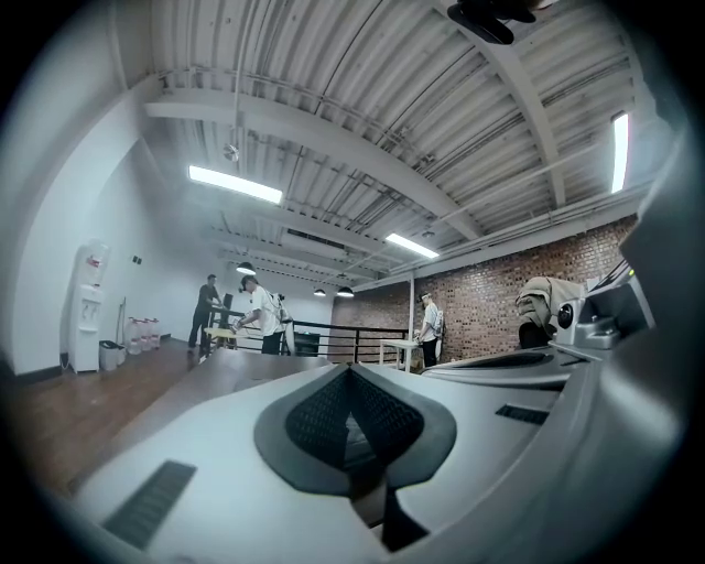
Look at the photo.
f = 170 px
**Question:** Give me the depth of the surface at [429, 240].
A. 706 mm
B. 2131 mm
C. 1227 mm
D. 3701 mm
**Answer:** D

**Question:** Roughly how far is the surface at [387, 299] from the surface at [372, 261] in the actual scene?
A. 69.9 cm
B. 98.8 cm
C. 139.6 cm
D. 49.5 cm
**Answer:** C

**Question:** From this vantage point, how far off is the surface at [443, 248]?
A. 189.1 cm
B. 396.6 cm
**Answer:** B

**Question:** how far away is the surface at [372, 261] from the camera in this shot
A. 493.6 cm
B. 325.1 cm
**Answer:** A

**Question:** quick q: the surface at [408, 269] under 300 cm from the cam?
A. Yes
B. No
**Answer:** B

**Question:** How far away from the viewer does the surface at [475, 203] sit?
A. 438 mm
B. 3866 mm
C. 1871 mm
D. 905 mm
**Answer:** C

